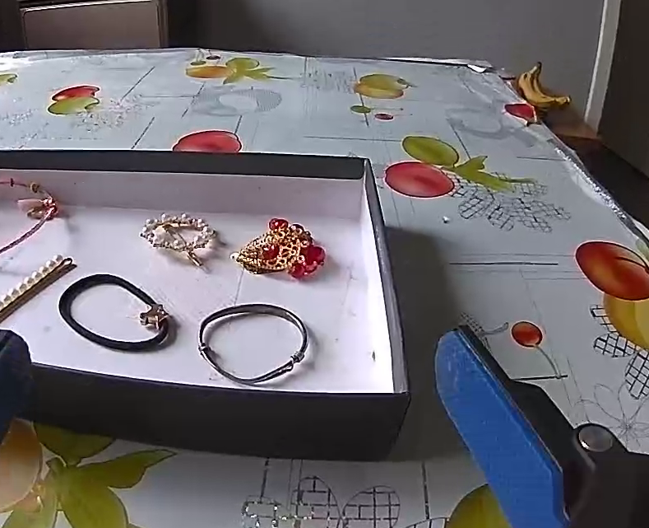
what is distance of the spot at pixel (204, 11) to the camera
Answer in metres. The depth is 1.310 metres.
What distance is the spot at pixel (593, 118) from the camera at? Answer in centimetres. 149.6 centimetres or so.
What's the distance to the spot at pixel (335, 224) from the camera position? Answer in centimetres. Somewhere near 29.9 centimetres.
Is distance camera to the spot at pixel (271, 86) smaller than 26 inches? yes
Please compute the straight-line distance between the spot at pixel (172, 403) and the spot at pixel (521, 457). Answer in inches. Looks like 4.5 inches.
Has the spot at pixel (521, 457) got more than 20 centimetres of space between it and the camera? no
